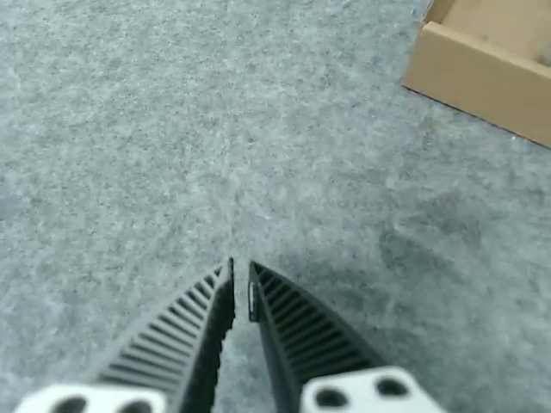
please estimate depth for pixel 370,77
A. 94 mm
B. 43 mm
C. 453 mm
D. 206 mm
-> D
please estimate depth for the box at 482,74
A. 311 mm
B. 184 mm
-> B
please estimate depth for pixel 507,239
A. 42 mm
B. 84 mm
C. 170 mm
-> C
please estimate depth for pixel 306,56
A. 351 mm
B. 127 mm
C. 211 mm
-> C
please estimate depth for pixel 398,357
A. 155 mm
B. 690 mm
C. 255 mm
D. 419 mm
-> A
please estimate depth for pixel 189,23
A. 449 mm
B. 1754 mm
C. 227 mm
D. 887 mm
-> C
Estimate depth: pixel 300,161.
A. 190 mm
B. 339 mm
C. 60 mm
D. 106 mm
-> A
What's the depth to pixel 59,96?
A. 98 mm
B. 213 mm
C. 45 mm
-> B
